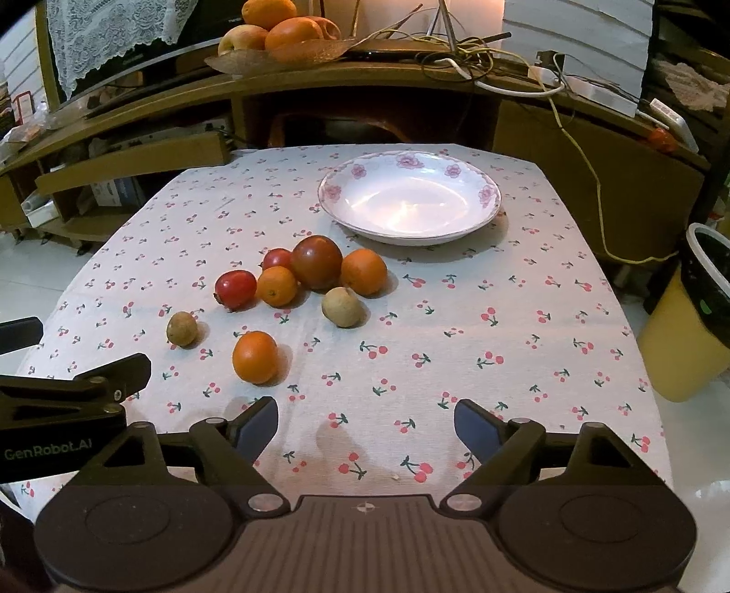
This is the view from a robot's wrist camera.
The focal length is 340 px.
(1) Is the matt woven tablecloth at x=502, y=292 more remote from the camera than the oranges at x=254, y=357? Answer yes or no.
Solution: Yes
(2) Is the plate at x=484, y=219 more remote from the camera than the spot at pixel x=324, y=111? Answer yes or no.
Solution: No
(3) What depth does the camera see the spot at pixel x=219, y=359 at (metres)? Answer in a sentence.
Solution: The z-distance from the camera to the spot at pixel x=219, y=359 is 0.231m.
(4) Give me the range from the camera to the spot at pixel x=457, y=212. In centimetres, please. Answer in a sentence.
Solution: The spot at pixel x=457, y=212 sits 32.7cm from the camera.
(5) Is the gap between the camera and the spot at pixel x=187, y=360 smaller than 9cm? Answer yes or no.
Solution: No
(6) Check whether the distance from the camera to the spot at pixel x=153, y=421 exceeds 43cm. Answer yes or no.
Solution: No
